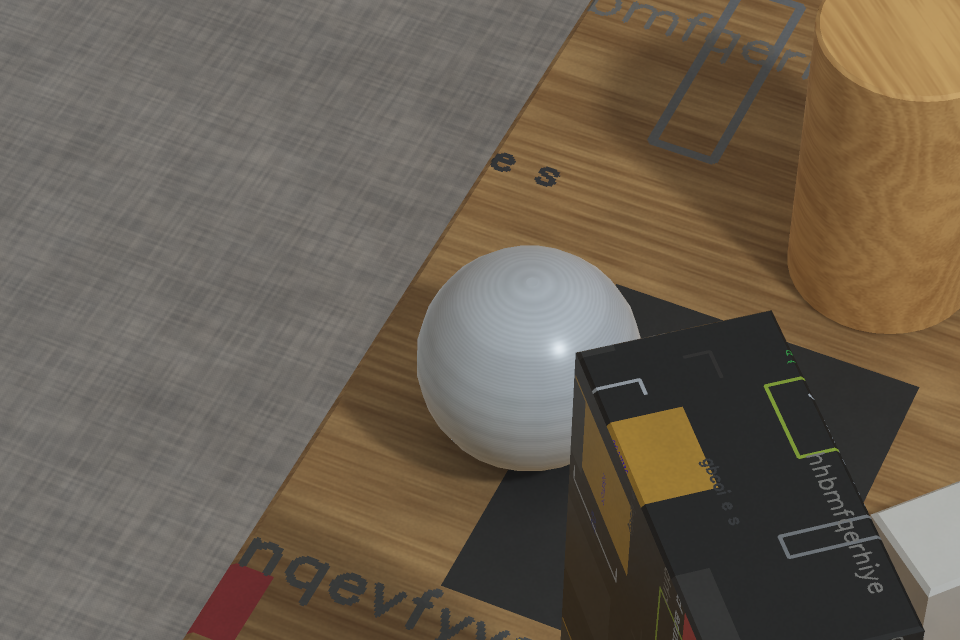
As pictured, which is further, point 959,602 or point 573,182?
point 573,182

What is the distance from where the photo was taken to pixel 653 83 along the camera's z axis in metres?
0.941

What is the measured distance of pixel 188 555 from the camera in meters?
1.771

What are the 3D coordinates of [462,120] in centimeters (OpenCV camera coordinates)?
(-1.0, -12.0, 199.2)

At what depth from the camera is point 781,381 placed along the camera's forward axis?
0.648m

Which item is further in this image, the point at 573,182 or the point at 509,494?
the point at 573,182

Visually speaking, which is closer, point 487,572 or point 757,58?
point 487,572

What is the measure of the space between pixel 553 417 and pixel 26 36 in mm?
1277

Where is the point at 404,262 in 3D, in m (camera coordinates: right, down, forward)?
(-0.044, -0.033, 1.915)

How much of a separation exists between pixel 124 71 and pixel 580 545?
136.7cm

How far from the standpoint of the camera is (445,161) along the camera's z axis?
1969 millimetres

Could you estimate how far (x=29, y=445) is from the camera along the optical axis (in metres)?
1.820

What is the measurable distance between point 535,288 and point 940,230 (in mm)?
112

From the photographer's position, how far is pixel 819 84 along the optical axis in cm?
83.3

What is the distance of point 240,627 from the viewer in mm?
812

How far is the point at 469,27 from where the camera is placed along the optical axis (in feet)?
6.715

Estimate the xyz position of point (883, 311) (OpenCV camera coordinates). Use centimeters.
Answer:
(10.6, -0.2, 87.1)

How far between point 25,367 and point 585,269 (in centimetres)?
107.3

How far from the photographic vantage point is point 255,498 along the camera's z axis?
1797 mm

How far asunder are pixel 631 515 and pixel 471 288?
0.619 feet

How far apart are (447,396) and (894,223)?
125mm
